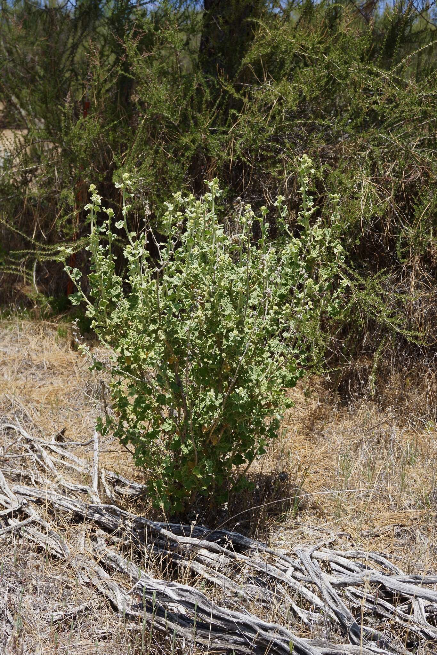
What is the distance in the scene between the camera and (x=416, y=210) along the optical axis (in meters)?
3.53

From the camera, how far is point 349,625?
6.20 ft

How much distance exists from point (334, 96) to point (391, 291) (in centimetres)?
138

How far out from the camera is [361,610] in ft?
6.25

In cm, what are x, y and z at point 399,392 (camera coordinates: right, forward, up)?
(109, 358, -39)

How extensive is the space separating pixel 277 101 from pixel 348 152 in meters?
0.60

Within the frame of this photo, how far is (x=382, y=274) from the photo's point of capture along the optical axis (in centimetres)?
371

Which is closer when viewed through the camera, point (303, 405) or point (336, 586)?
point (336, 586)

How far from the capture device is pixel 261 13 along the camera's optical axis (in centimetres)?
421

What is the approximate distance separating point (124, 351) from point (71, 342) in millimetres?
2189

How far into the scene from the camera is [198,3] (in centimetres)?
451

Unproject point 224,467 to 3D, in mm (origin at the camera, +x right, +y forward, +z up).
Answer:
(25, 2408, -567)

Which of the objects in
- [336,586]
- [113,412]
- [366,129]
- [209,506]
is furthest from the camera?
[366,129]

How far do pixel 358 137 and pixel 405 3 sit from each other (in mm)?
1316

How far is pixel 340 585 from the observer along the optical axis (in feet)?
6.75

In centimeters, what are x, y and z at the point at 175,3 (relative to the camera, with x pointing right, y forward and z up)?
(-32, 436, 237)

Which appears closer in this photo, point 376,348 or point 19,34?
point 376,348

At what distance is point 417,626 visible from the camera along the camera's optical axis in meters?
1.91

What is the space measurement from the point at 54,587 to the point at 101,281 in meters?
1.09

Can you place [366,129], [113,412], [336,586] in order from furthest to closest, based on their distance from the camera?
[366,129] > [113,412] > [336,586]

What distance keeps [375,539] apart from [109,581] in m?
1.08

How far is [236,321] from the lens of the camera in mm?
2123

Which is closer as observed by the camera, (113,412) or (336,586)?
(336,586)
